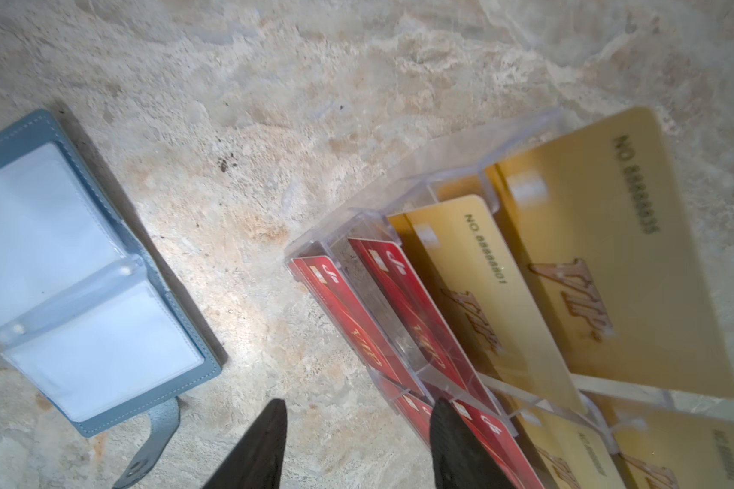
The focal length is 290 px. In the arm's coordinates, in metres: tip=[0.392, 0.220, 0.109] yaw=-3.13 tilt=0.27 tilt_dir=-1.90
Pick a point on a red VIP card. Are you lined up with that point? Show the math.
Red VIP card: at (374, 339)
Going straight down, the gripper lands at: (337, 316)
Error right in the picture ≈ 0.018 m
Error up in the picture ≈ -0.004 m
Picture right, in the arm's axes = (cos(yaw), sin(yaw)) = (cos(-3.13), sin(-3.13)) = (-1.000, -0.012)
Picture up, in the arm's axes = (-sin(yaw), cos(yaw)) = (0.012, -1.000)
Move = error right × picture right + error up × picture up = 0.018 × (-1.000, -0.012) + (-0.004) × (0.012, -1.000) = (-0.018, 0.004) m
New position = tip + move = (0.392, 0.220) + (-0.018, 0.004) = (0.374, 0.224) m
Distance to move = √((-0.018)² + 0.004²) = 0.018 m
Lined up (within 0.02 m)? 0.018 < 0.02, so yes
